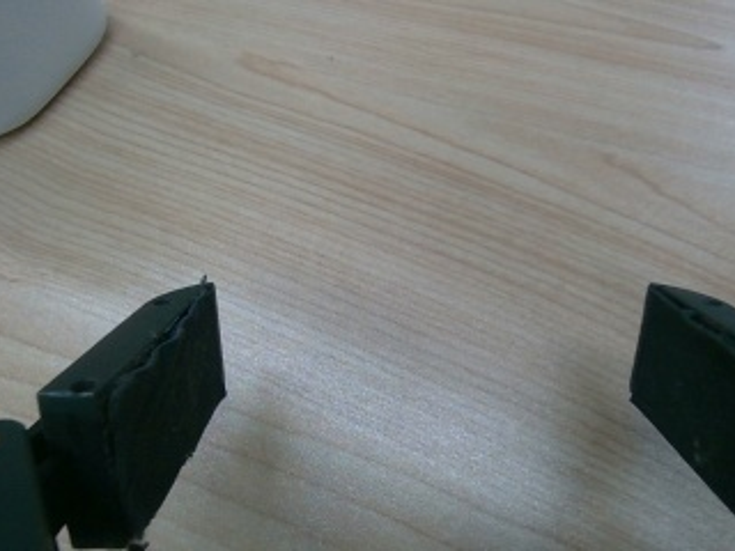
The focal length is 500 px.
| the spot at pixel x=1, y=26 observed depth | 13 centimetres. |
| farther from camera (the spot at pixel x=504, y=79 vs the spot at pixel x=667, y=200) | The spot at pixel x=504, y=79. |
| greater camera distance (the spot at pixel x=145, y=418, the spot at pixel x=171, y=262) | The spot at pixel x=171, y=262. |
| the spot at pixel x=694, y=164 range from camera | 13 centimetres. |
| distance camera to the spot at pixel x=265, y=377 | 11 centimetres. |
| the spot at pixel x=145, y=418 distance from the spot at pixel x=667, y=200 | 13 centimetres. |
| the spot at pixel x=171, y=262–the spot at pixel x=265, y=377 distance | 4 centimetres. |
